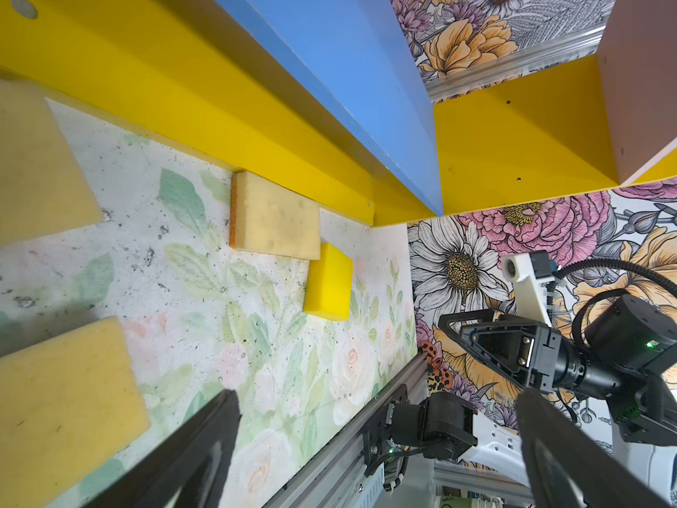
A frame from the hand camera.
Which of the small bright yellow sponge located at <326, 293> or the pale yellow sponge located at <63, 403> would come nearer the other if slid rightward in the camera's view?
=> The pale yellow sponge
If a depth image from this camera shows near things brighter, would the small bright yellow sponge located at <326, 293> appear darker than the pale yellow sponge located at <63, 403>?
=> Yes
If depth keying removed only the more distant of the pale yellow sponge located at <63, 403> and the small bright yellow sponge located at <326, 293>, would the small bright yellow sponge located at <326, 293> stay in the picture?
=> No
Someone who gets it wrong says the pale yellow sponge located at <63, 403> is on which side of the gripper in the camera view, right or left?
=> Right
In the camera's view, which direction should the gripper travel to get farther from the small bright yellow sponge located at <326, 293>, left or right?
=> Right
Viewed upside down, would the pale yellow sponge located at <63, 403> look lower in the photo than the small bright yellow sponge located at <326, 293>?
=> No
